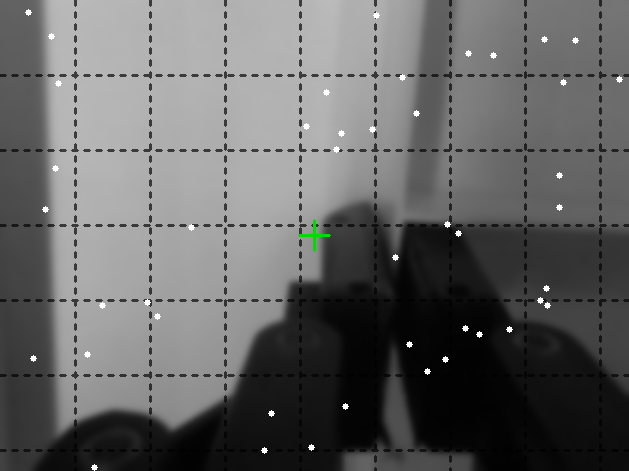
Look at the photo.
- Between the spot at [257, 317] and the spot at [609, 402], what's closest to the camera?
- The spot at [609, 402] is closer to the camera.
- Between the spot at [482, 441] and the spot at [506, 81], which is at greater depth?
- The spot at [506, 81], by depth.
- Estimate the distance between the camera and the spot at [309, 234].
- I'd say 0.126 m.
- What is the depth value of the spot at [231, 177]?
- Estimated at 0.122 m.
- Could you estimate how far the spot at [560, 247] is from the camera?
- I'd estimate 0.130 m.
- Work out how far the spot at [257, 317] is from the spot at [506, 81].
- 0.078 m
